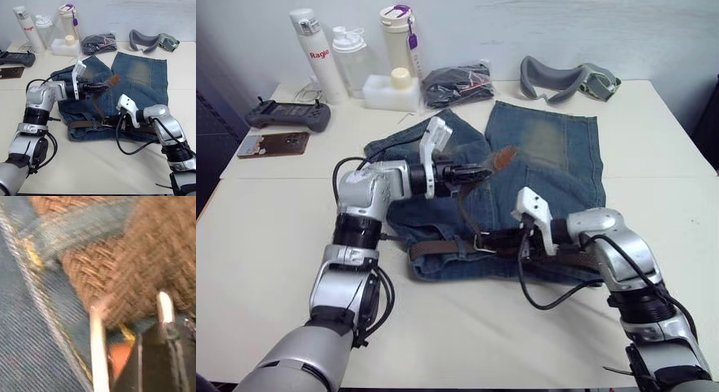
How far does the silver buckle near (x=163, y=305) lie from the point of view of this shot in centimetres? Round it. -> 9 centimetres.
From where this photo was taken, how far away is the spot at (x=120, y=338) in centimetres? Round it. -> 10 centimetres.
How far back from the lens is the spot at (x=149, y=282) in centimetres? Round it. -> 9 centimetres.
Looking at this photo, what's the depth of the spot at (x=55, y=336) in centimetres? Round it. -> 12 centimetres.
what is distance of the spot at (x=53, y=347) to the camera
Answer in centimetres. Round it. -> 12 centimetres.
Which one's further back, the spot at (x=12, y=313) or the spot at (x=54, y=367)? -> The spot at (x=12, y=313).
